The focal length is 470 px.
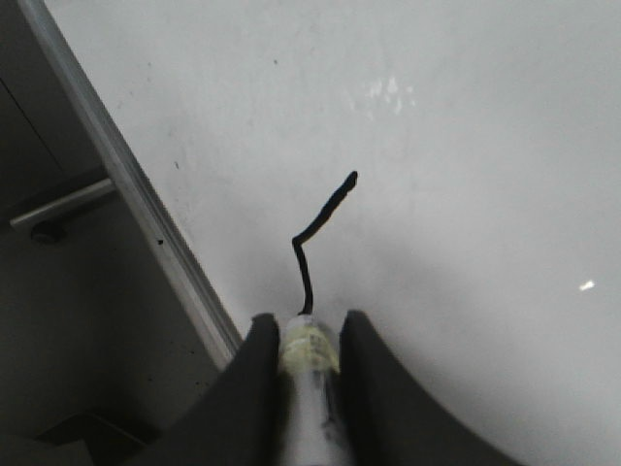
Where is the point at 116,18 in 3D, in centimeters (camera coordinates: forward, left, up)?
(27.5, 11.3, 11.7)

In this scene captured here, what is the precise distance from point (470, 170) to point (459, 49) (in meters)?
0.041

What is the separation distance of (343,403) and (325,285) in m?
0.102

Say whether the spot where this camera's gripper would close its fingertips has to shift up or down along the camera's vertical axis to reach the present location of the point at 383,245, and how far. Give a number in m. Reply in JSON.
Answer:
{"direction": "up", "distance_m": 0.023}

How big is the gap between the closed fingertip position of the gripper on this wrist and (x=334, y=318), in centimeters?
7.6

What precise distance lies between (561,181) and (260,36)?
138mm

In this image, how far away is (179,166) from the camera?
0.241 meters

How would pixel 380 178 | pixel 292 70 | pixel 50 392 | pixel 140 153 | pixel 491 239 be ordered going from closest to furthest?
pixel 491 239, pixel 380 178, pixel 292 70, pixel 140 153, pixel 50 392

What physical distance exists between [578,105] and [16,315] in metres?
1.416

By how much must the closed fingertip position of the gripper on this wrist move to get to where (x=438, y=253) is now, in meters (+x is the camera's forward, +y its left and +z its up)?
(0.048, -0.042, 0.021)

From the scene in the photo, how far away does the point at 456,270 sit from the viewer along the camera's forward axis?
16.2 cm

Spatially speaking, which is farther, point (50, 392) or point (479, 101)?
point (50, 392)

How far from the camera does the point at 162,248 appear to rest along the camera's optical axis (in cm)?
24.2

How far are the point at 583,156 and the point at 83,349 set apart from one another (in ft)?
4.128

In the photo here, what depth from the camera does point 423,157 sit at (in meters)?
0.168

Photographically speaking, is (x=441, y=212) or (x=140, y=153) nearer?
(x=441, y=212)

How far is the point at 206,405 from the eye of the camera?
0.248ft

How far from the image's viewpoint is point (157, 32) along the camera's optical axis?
9.94 inches

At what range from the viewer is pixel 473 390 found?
16.1cm

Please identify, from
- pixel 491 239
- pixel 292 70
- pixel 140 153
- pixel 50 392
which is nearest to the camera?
pixel 491 239

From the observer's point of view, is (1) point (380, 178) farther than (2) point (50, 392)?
No

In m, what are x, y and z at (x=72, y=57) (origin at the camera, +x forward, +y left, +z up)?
(0.300, 0.151, 0.103)

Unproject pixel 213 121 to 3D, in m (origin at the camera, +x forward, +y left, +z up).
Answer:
(0.227, 0.048, 0.048)

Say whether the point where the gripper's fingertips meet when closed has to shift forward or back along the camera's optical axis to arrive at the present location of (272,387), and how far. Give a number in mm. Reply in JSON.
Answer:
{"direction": "back", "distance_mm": 32}

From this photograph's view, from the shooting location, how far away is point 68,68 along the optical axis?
0.299 meters

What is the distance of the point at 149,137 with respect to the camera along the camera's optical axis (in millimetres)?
255

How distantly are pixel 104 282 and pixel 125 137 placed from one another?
102.4 centimetres
